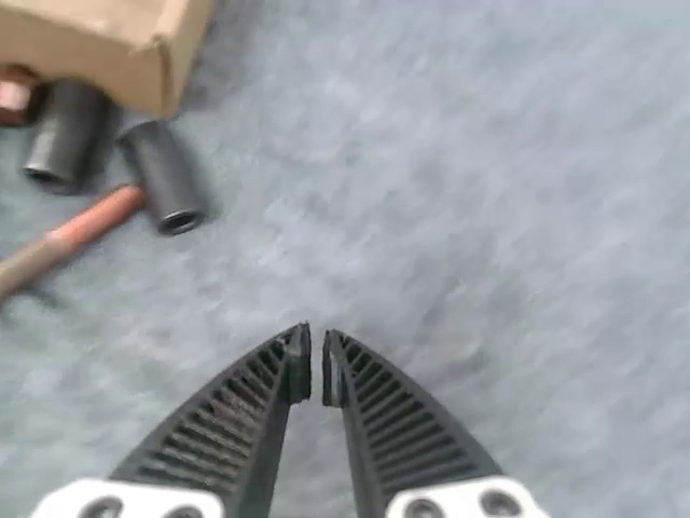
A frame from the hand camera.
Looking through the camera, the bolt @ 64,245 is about 144 mm away.
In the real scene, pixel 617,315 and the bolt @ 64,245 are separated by 204 mm, point to point.
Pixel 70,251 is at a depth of 148 mm.
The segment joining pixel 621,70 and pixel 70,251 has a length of 270 mm.
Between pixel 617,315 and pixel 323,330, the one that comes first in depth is pixel 323,330.
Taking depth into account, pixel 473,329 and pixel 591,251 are 67 mm apart.
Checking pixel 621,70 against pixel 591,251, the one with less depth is pixel 591,251.
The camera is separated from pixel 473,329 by 182 mm.
